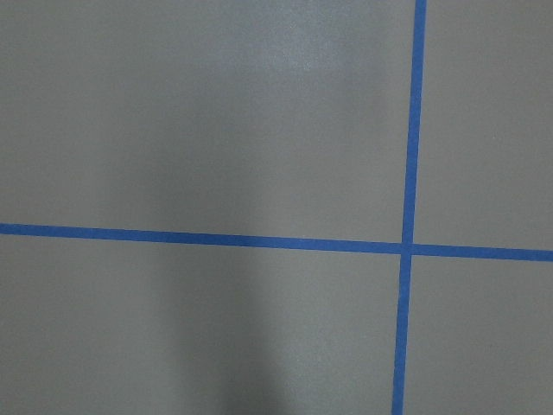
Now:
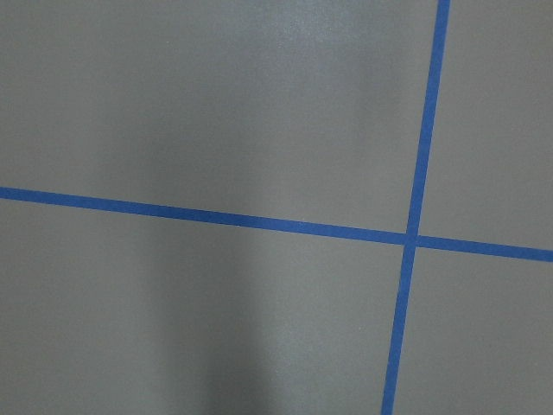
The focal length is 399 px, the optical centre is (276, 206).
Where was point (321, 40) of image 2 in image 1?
[309, 69]
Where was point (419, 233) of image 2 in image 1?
[414, 242]
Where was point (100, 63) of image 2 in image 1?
[106, 104]
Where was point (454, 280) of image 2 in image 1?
[451, 284]
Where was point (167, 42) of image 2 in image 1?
[166, 81]
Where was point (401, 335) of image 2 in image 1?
[405, 340]
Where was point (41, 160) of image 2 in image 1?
[56, 197]
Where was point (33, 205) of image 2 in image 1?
[49, 239]
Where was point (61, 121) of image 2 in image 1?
[72, 160]
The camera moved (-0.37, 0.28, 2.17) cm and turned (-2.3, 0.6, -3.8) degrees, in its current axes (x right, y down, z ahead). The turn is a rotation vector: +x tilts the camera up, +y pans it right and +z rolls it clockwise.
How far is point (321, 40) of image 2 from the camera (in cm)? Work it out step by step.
Match in image 1: (309, 69)
Lens distortion: small
With the camera's turn undone = (309, 69) rotated by (2.3, -0.6, 3.8) degrees = (315, 53)
Shift in y = 53 − 40 = 13 px
Pixels from centre = 53 − 206 = -153 px
Depth = (focal length × move down − pixels from centre × move ahead) / shift = (399 × 0.28 − (-153) × 2.17) / 13 = (111.72 − (-332.01)) / 13 = 443.73 / 13 = 34.1 cm
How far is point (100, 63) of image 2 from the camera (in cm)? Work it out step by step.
Match in image 1: (106, 104)
Lens distortion: small
With the camera's turn undone = (106, 104) rotated by (2.3, -0.6, 3.8) degrees = (107, 75)
Shift in y = 75 − 63 = 12 px
Pixels from centre = 75 − 206 = -131 px
Depth = (focal length × move down − pixels from centre × move ahead) / shift = (399 × 0.28 − (-131) × 2.17) / 12 = (111.72 − (-284.27)) / 12 = 395.99 / 12 = 33.0 cm
